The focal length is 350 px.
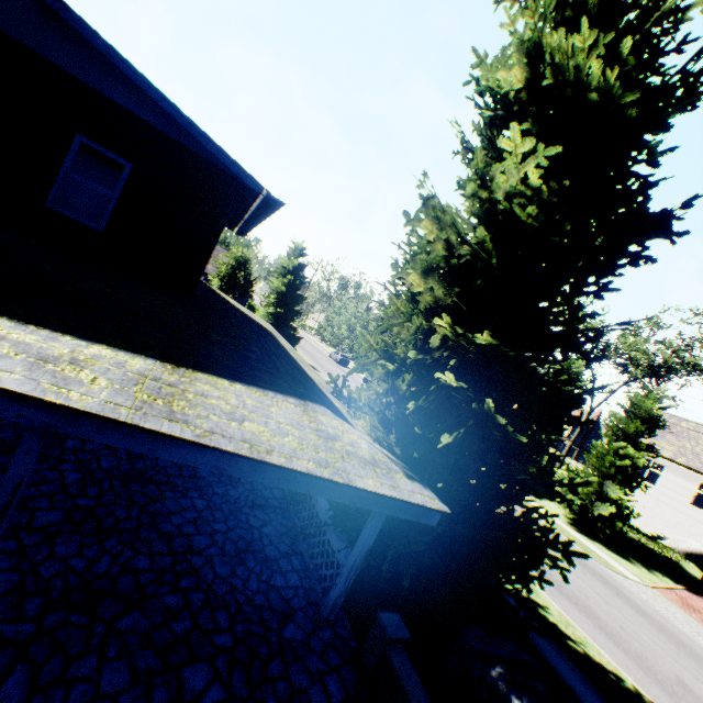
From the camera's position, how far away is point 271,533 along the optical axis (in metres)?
8.12

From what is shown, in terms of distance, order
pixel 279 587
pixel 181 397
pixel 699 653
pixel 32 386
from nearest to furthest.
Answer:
pixel 32 386 → pixel 181 397 → pixel 279 587 → pixel 699 653

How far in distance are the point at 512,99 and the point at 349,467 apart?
291 inches

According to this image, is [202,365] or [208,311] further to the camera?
[208,311]

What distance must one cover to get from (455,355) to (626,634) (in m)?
12.4

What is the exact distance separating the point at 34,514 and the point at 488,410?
25.0 feet

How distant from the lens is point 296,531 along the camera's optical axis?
8.64 metres

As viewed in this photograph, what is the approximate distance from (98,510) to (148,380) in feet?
11.7

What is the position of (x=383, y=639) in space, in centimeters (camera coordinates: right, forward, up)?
(52, 564, -462)

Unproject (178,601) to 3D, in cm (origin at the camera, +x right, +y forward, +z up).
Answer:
(-270, 549, -390)

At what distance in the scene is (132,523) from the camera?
21.3 ft

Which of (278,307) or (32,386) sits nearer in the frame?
(32,386)

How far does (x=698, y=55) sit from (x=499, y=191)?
3.58 m

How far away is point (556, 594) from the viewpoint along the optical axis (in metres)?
12.3

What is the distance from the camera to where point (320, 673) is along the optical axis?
215 inches

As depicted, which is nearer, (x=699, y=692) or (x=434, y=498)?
(x=434, y=498)

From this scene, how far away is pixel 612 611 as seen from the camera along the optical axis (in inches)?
522

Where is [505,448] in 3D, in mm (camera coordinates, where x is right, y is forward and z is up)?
(2881, 6562, -1815)

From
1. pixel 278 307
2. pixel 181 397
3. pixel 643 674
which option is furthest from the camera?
pixel 278 307

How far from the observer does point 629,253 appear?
616 cm

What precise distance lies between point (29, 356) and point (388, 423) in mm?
6703

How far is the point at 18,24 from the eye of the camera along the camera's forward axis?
643cm

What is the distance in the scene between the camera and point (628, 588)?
1681 cm
